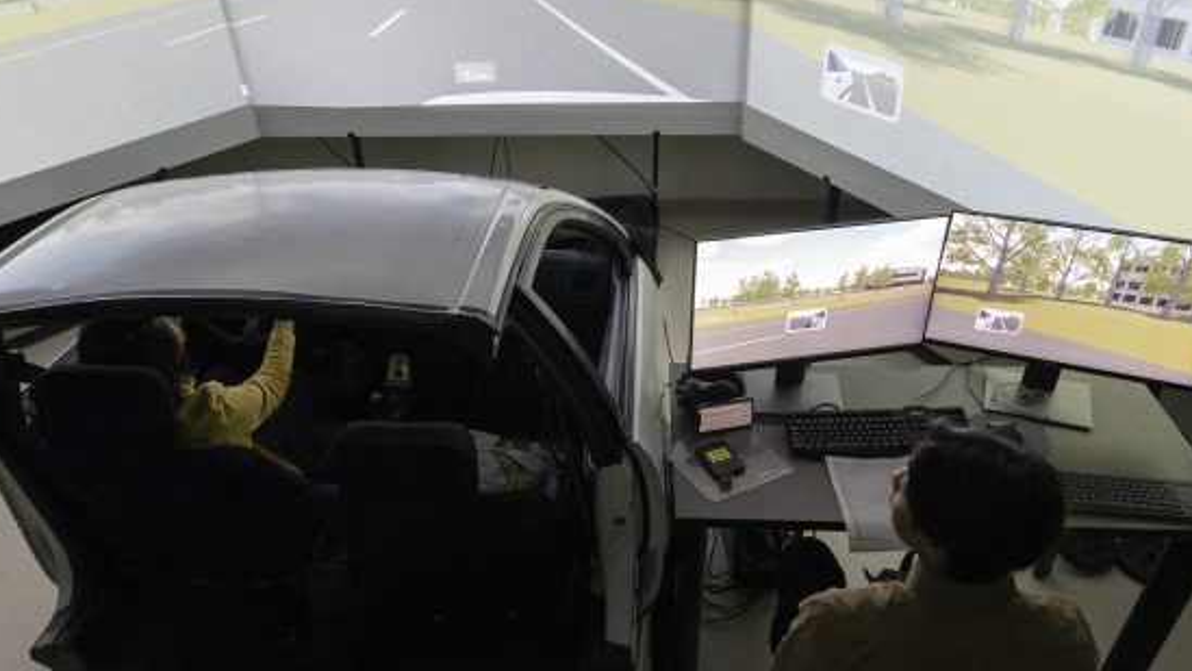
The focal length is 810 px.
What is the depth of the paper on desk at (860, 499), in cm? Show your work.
Opposite edges: (865, 458), (865, 552)
Actual span: about 20.0 cm
Span in the image = 552 - 458 = 94 px
Depth = focal length * actual span / span in the image = 810 * 20.0 / 94 = 172.3 cm
